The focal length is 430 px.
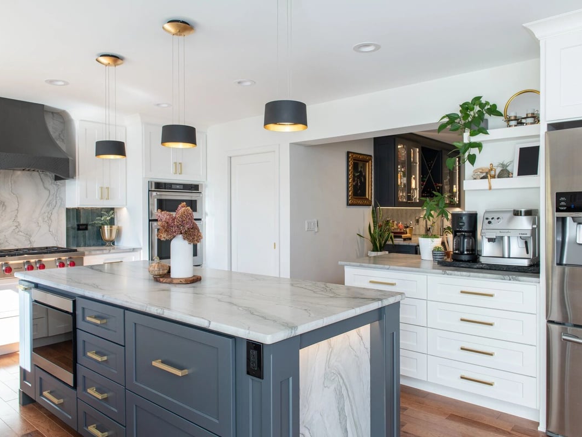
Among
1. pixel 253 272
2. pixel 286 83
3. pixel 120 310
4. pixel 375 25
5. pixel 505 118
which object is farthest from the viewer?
pixel 253 272

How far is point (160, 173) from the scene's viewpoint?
5.09 m

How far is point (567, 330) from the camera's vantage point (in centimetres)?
250

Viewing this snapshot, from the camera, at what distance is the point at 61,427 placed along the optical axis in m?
2.66

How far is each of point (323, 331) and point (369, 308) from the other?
0.95ft

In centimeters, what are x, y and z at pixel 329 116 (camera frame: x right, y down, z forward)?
(38, -101, 431)

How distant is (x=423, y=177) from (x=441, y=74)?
3.17m

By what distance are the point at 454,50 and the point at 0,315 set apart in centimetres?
443

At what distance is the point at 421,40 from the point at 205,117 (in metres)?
2.88

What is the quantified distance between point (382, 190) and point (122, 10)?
4.27 m

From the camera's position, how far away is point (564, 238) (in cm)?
251

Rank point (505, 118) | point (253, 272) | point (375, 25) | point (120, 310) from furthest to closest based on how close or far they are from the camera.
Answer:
point (253, 272)
point (505, 118)
point (375, 25)
point (120, 310)

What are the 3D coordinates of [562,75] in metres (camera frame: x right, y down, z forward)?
(1.58, -0.83, 2.53)

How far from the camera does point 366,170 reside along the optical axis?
5.94 metres

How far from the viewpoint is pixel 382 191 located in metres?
5.97

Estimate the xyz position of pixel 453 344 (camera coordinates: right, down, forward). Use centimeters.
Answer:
(113, 88, 305)

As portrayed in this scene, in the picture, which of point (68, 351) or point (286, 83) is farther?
point (286, 83)

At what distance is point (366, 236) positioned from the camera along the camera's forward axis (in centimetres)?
593

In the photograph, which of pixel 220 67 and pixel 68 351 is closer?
pixel 68 351

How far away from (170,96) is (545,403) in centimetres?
383

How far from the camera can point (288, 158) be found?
466 centimetres

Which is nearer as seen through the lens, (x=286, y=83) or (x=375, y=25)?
(x=375, y=25)

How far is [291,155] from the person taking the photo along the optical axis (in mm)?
4672
